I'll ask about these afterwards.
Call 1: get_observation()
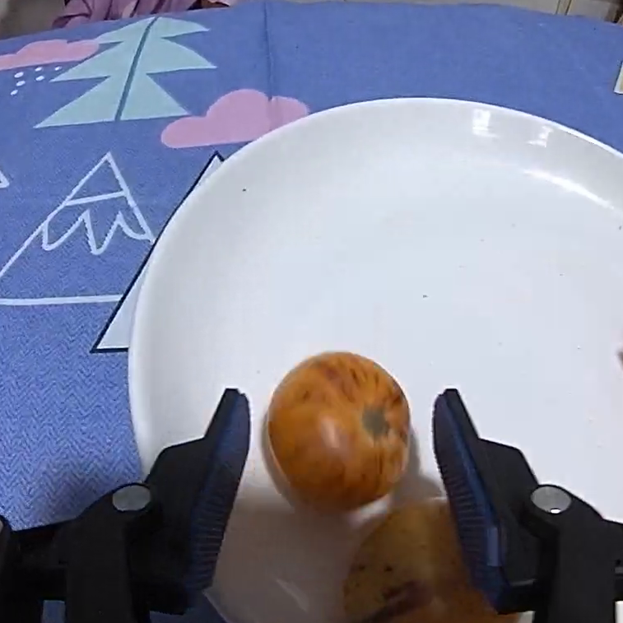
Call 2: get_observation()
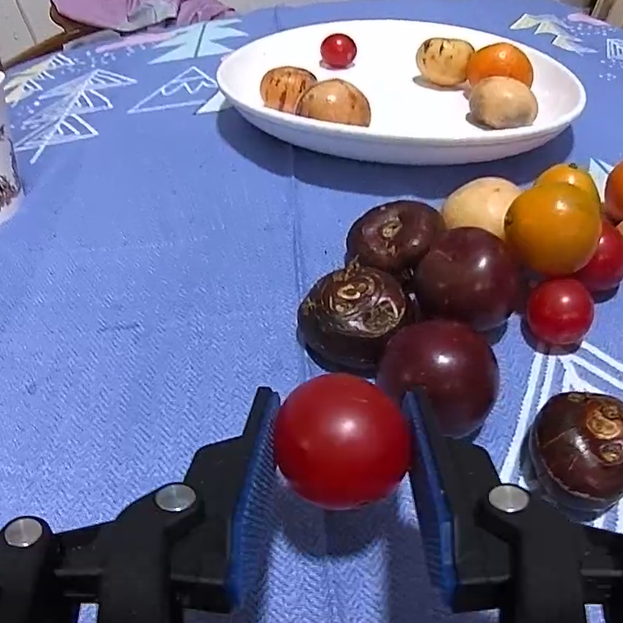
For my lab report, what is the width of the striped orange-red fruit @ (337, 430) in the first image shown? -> roughly 35 mm
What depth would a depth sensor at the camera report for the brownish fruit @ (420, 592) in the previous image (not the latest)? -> About 86 mm.
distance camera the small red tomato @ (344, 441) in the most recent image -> Maybe 100 mm.
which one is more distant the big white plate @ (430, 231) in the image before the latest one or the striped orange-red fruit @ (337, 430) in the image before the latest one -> The big white plate is farther.
